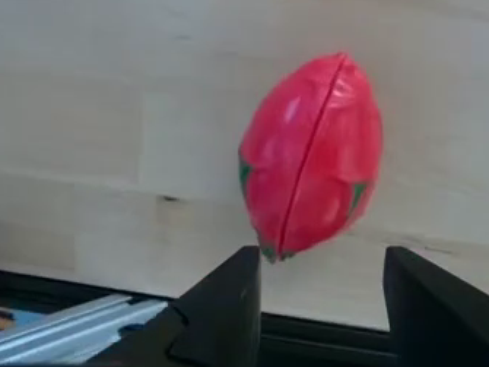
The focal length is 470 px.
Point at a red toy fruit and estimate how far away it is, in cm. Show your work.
Location: (311, 139)
Edge pixels: (283, 80), (338, 229)
Apparent size = sqrt((338 - 283)^2 + (229 - 80)^2) = 159 px
Actual size: about 5.2 cm
Depth = focal length * actual size / apparent size = 470 * 5.2 / 159 = 15.4 cm
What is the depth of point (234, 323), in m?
0.073
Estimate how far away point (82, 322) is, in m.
0.224
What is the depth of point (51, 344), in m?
0.215
